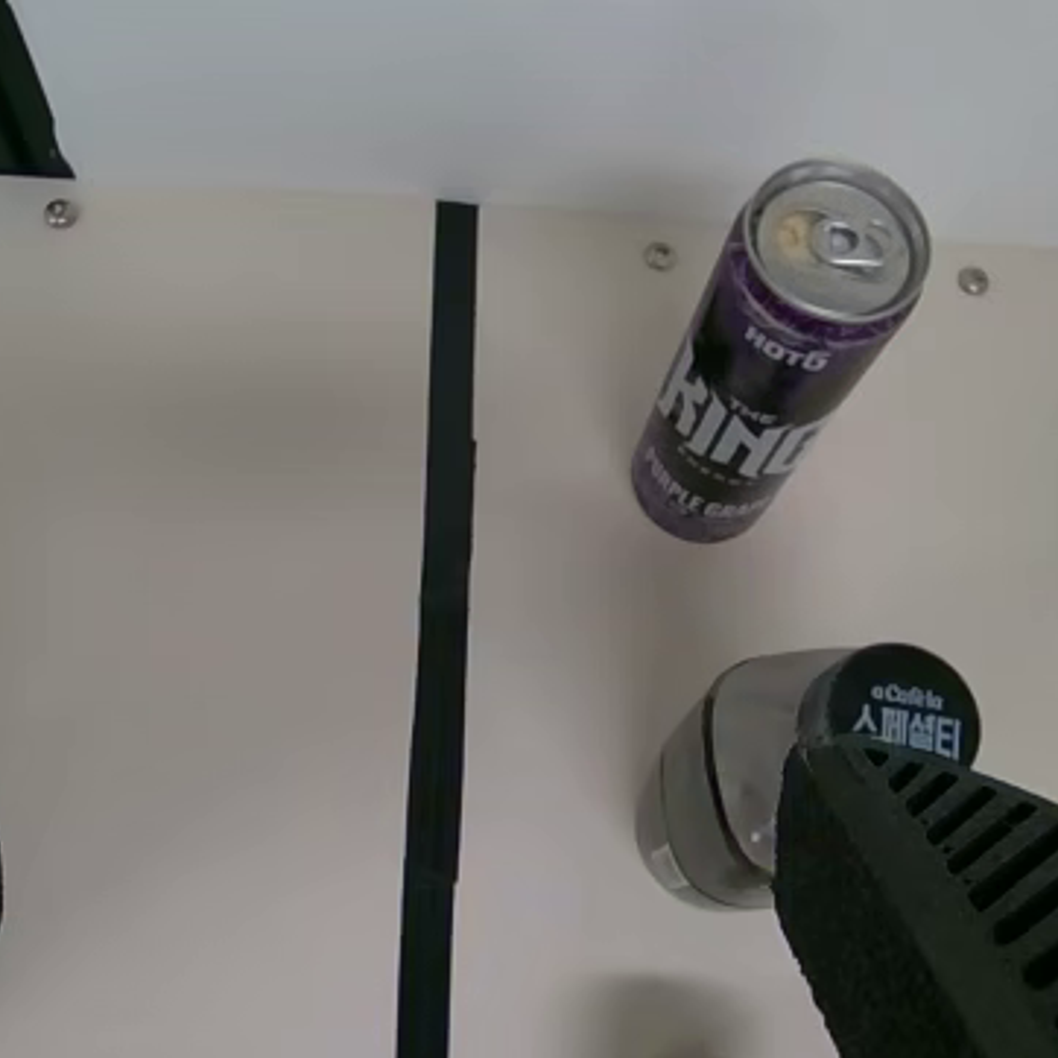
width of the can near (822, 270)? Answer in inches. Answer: 2.1 in
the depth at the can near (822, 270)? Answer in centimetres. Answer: 32.1 cm
